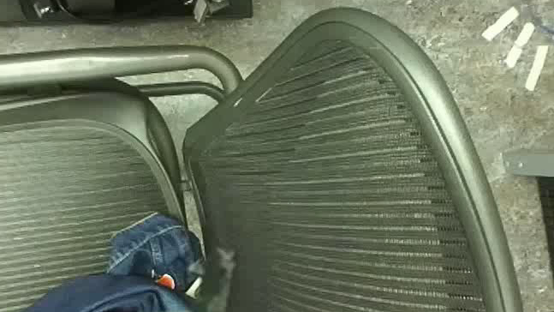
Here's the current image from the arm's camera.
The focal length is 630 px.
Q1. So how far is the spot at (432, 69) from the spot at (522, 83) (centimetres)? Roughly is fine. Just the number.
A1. 114

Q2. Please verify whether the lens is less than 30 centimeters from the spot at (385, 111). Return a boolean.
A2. false

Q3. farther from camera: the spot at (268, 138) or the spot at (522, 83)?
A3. spot at (522, 83)

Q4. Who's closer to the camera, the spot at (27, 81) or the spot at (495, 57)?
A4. spot at (27, 81)

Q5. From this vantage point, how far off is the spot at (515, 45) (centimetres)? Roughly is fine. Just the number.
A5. 148

